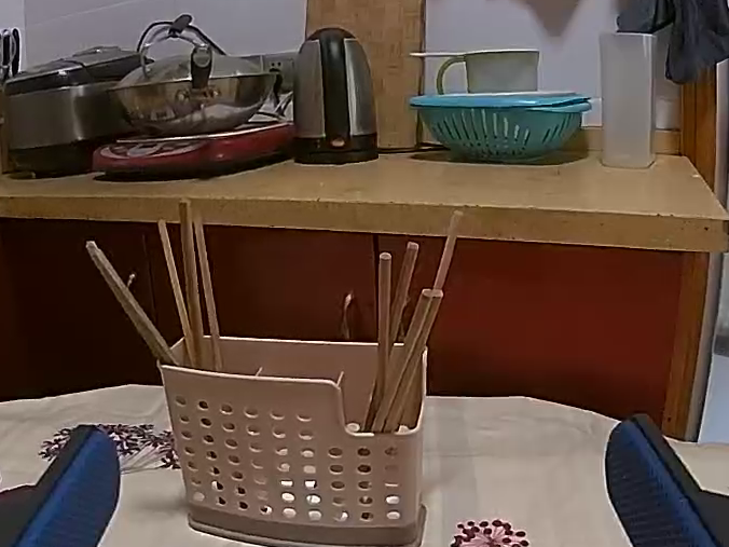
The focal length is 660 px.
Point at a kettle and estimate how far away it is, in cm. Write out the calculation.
Location: (332, 73)
Edges: (294, 95), (373, 95)
Span in the image = 373 − 294 = 79 px
True span ≈ 13.4 cm
Depth = focal length × true span / span in the image = 660 × 13.4 / 79 = 111.9 cm
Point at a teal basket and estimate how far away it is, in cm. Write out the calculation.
Location: (476, 127)
Edges: (426, 128), (577, 128)
Span in the image = 577 − 426 = 151 px
True span ≈ 24.9 cm
Depth = focal length × true span / span in the image = 660 × 24.9 / 151 = 108.8 cm
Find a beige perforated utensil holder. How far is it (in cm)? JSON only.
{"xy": [278, 468], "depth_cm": 45.0}
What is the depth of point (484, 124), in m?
1.011
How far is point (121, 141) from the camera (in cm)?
113.8
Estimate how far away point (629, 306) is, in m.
0.704
